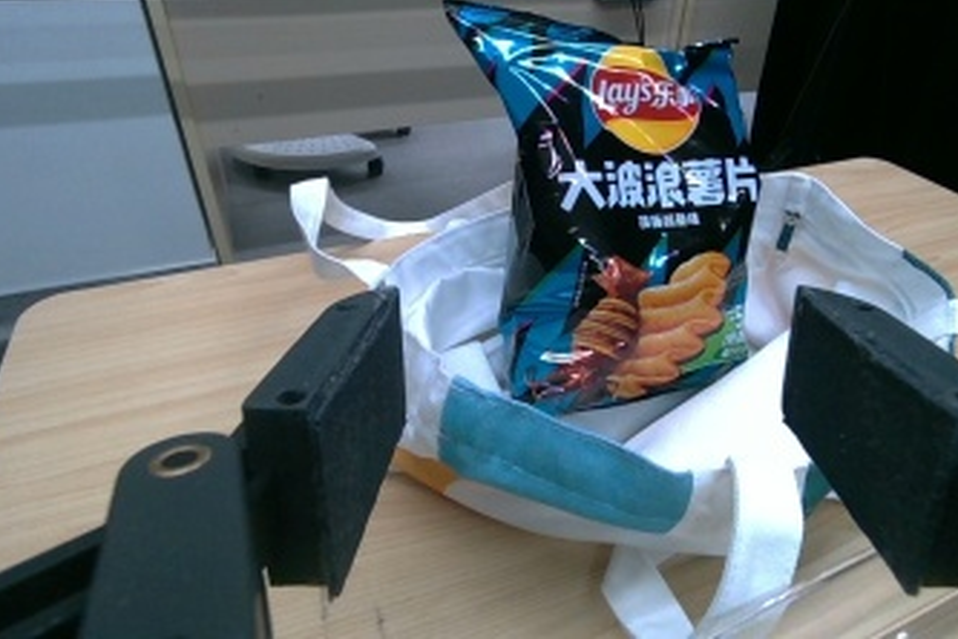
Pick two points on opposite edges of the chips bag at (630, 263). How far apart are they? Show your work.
Physical span ≈ 18.2 cm
Endpoints: (591, 29), (652, 392)
Span in the image = sqrt((652 - 591)^2 + (392 - 29)^2) = 368 px
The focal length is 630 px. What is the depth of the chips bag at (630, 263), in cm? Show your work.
Depth = focal length * physical span / span in the image = 630 * 18.2 / 368 = 31.2 cm
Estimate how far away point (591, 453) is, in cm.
21.5
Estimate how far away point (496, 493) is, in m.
0.262
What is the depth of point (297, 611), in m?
0.254
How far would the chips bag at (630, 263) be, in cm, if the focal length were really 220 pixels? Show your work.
Depth = focal length * physical span / span in the image = 220 * 18.2 / 368 = 10.9 cm
